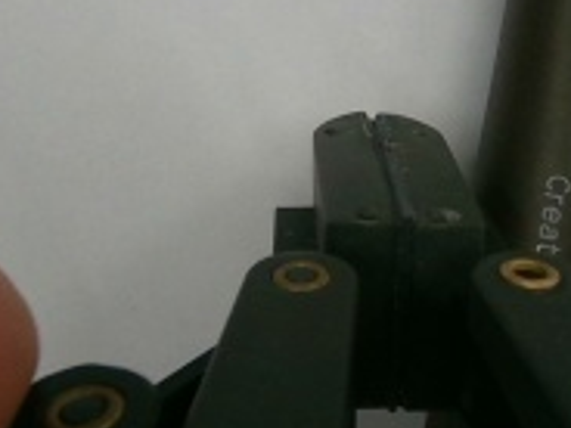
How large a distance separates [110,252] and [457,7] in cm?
7.3

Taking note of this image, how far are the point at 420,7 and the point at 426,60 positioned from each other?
10 millimetres

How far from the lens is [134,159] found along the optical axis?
0.117 meters

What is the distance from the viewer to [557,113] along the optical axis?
0.099 m

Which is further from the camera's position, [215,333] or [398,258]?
[215,333]

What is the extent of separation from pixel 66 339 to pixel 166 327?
17mm

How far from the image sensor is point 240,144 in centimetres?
11.6

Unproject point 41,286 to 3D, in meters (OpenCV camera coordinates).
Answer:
(-0.040, 0.012, 0.115)

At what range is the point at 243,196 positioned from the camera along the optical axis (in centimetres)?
11.4

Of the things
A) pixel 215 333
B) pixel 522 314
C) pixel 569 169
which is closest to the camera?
pixel 522 314

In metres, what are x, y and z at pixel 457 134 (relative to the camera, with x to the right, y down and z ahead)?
(0.029, -0.013, 0.112)

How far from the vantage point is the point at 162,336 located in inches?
4.39

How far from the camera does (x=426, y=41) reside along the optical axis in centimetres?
11.5

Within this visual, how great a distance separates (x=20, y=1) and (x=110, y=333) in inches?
2.49

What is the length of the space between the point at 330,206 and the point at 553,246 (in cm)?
3.0

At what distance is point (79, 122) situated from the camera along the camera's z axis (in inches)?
4.71

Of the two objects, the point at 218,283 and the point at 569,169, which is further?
the point at 218,283

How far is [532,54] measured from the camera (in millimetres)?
103

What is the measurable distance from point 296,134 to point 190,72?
0.072 ft

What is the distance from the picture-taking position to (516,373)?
0.206 ft

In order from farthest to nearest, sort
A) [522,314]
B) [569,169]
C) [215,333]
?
[215,333] > [569,169] > [522,314]

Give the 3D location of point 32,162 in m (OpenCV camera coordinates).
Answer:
(-0.044, -0.009, 0.119)

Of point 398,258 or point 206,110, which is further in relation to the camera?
point 206,110
